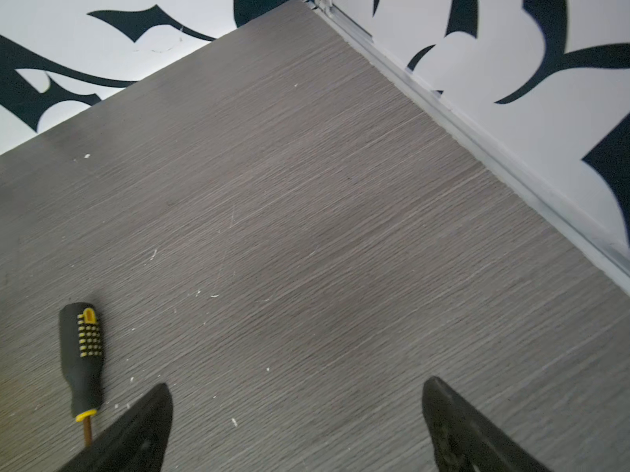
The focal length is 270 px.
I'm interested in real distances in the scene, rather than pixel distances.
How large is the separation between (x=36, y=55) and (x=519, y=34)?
1.971 feet

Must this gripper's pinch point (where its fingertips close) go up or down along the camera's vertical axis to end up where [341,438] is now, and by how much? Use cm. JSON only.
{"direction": "down", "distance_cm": 8.2}

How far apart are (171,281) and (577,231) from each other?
40.2 centimetres

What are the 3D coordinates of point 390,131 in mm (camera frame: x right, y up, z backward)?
(82, 107, -294)

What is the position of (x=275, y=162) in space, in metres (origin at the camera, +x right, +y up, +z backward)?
(-0.047, 0.079, -0.302)

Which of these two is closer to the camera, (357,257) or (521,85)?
(357,257)

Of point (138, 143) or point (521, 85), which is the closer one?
point (521, 85)

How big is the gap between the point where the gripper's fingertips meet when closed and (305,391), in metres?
0.122

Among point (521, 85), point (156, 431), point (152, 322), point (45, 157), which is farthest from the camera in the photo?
point (45, 157)

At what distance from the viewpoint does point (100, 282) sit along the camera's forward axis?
0.891 feet

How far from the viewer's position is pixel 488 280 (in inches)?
8.45

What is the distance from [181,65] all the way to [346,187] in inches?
14.28

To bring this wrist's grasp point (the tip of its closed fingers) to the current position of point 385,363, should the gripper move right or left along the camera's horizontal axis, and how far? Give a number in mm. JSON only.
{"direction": "right", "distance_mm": 58}

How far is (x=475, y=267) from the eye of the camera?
22.0cm

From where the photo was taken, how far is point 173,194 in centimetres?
30.7

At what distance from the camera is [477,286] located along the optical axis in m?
0.214

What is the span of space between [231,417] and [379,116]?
1.022 feet

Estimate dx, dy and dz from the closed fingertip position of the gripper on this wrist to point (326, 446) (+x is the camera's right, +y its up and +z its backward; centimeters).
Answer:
(1.3, -8.7, -9.1)

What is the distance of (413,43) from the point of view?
0.361m

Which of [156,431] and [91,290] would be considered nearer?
[156,431]

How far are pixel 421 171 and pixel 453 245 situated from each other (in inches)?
3.04

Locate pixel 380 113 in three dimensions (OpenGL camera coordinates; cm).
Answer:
(7.4, 13.1, -30.7)

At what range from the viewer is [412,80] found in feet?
1.260

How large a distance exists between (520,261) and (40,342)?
44.9 cm

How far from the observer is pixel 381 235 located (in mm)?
244

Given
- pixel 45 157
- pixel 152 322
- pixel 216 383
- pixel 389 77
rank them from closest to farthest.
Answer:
pixel 216 383 < pixel 152 322 < pixel 389 77 < pixel 45 157

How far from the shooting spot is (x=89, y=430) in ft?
0.691
